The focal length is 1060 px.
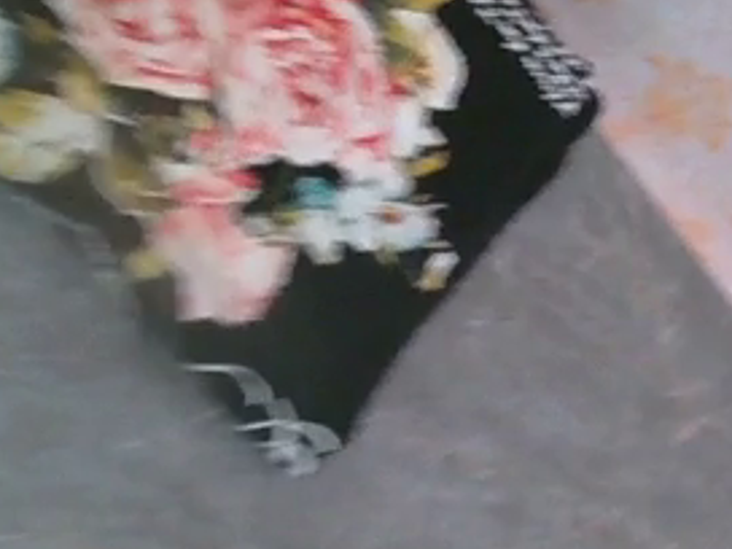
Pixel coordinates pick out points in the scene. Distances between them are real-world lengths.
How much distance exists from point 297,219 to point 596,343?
0.176m

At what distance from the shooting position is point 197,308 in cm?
35.5

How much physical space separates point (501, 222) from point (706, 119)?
13.6 centimetres

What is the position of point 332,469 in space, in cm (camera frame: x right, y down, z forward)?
(-1.2, 7.4, 40.2)

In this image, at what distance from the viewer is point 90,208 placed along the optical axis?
34.0 cm

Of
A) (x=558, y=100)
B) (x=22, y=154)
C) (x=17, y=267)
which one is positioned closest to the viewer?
(x=22, y=154)

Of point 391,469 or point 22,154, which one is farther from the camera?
point 391,469

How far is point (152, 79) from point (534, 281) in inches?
7.99

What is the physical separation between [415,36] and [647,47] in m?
0.135

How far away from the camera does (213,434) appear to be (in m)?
0.378

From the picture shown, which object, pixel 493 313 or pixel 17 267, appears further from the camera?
pixel 493 313

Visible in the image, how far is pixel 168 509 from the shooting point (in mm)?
363

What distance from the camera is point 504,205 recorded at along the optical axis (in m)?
0.441

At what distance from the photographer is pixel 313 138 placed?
0.395 m

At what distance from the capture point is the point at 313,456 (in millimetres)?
370

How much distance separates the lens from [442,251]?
41.4cm

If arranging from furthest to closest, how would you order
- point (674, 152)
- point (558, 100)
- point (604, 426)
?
point (674, 152), point (604, 426), point (558, 100)

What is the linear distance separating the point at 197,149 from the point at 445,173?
0.351ft

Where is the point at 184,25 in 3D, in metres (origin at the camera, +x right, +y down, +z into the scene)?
(-0.058, -0.081, 0.362)

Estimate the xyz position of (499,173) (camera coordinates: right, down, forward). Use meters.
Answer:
(0.055, -0.041, 0.437)

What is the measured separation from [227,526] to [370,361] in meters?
0.077

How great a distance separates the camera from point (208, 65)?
366 millimetres

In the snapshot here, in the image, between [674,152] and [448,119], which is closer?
[448,119]
